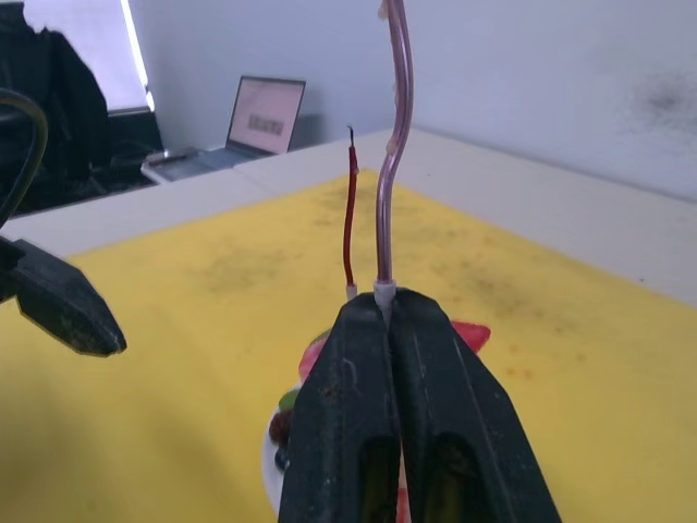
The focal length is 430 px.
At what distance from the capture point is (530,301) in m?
0.33

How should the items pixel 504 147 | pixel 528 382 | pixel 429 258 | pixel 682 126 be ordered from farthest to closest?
pixel 504 147 > pixel 682 126 > pixel 429 258 > pixel 528 382

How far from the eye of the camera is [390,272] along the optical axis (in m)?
0.10

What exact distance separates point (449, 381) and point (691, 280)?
428 mm

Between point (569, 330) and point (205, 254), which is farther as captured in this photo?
point (205, 254)

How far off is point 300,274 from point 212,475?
0.19 m

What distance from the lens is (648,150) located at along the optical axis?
0.54 m

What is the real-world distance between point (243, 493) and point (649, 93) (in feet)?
2.05

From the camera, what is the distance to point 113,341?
0.472 feet

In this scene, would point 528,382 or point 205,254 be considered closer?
point 528,382

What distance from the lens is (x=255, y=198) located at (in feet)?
1.90

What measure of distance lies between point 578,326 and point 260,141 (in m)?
1.03

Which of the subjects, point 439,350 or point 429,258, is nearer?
point 439,350

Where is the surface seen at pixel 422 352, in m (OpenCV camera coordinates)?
(0.013, 0.016, 0.072)

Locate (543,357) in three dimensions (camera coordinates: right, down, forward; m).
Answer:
(0.132, 0.066, 0.281)

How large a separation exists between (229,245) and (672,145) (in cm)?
54.7

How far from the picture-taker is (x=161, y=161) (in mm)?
1209

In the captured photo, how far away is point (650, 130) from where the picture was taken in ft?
1.75

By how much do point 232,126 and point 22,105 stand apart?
1.20 m

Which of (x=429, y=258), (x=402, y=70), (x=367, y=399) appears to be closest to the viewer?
(x=367, y=399)

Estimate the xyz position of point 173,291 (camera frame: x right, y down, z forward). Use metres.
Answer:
(-0.146, 0.028, 0.362)

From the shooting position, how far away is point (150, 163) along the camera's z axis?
1.20 metres

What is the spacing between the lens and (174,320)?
32.7 cm
